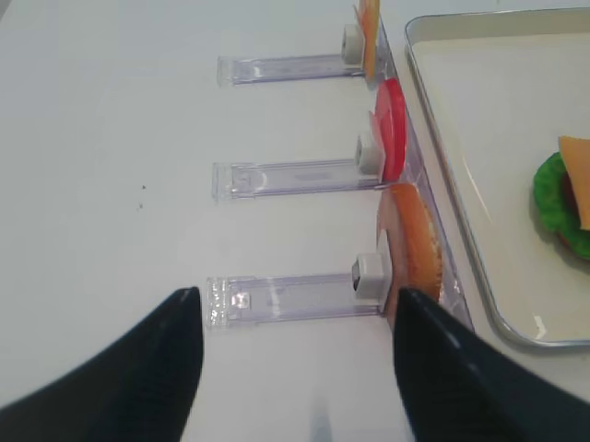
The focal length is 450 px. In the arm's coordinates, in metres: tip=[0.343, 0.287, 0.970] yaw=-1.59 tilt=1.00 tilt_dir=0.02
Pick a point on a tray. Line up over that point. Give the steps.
Tray: at (502, 77)
Going straight down, the gripper lands at: (316, 431)
Gap right in the image: about 0.202 m
Gap up in the image: about 0.325 m
Image right, in the arm's axes = (cos(yaw), sin(yaw)) = (cos(-1.59), sin(-1.59)) = (-0.019, -1.000)
Image up, in the arm's axes = (-sin(yaw), cos(yaw)) = (1.000, -0.019)
Move = gap right * image right + gap up * image up = 0.202 * (-0.019, -1.000) + 0.325 * (1.000, -0.019) = (0.321, -0.208) m
New position = tip + move = (0.343, 0.287) + (0.321, -0.208) = (0.664, 0.079) m
Length of the move = sqrt(0.321^2 + (-0.208)^2) = 0.382 m
Lined up before the move (within 0.02 m)? 0.382 >= 0.02, so no
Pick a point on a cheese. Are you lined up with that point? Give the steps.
Cheese: at (574, 149)
Going straight down, the gripper lands at: (316, 431)
Gap right in the image: about 0.203 m
Gap up in the image: about 0.183 m
Image right, in the arm's axes = (cos(yaw), sin(yaw)) = (cos(-1.59), sin(-1.59)) = (-0.019, -1.000)
Image up, in the arm's axes = (-sin(yaw), cos(yaw)) = (1.000, -0.019)
Move = gap right * image right + gap up * image up = 0.203 * (-0.019, -1.000) + 0.183 * (1.000, -0.019) = (0.179, -0.206) m
New position = tip + move = (0.343, 0.287) + (0.179, -0.206) = (0.522, 0.081) m
Length of the move = sqrt(0.179^2 + (-0.206)^2) = 0.273 m
Lined up (within 0.02 m)? 0.273 >= 0.02, so no
